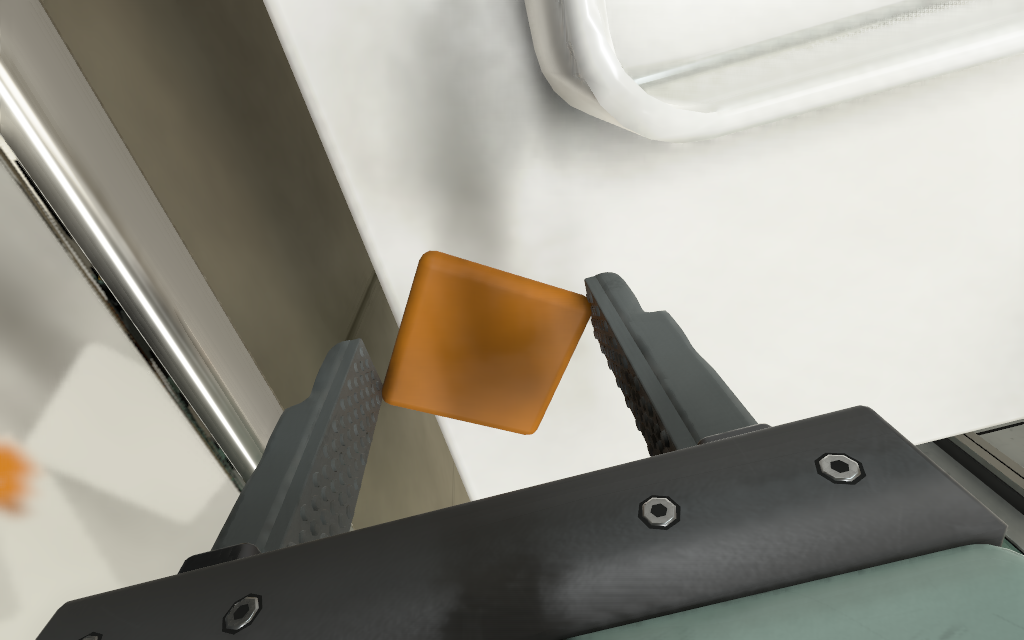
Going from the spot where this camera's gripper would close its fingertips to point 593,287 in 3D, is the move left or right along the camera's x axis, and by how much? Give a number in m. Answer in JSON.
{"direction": "right", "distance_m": 0.032}

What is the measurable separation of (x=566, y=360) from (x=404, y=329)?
0.049 m

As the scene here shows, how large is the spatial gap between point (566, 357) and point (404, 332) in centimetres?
4.8

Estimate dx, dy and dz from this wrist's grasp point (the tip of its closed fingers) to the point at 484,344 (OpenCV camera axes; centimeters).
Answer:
(0.2, 0.2, -0.8)

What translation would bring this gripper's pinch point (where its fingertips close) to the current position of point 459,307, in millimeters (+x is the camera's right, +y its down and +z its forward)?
(-5, -8, -14)

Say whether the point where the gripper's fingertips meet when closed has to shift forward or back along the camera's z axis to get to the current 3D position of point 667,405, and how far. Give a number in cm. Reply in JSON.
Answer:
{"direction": "back", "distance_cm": 6.1}

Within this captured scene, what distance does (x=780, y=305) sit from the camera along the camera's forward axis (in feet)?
0.900

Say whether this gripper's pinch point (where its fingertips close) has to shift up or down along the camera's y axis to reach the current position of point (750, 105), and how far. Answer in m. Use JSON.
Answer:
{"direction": "up", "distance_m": 0.065}

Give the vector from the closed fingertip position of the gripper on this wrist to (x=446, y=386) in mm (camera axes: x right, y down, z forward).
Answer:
(-10, 15, -2)

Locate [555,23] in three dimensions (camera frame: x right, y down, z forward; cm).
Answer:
(1.3, -8.8, 14.8)

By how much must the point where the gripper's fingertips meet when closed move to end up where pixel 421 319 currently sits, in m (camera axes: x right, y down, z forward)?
(-0.016, -0.005, -0.013)

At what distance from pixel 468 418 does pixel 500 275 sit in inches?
1.91

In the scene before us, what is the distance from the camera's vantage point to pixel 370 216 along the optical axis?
233mm

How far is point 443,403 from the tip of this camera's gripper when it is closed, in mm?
24

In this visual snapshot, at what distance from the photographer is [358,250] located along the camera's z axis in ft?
1.752

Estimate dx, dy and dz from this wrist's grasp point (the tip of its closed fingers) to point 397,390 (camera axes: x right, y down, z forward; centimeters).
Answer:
(-2.5, 1.6, -0.3)

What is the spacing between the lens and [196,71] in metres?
0.308

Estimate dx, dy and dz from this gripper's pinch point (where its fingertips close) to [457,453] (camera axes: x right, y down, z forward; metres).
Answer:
(-0.024, 0.077, 0.151)

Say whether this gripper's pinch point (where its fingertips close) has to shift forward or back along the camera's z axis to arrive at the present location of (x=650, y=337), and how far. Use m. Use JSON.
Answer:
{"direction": "back", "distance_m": 0.043}

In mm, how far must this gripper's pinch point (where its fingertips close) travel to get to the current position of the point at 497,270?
24
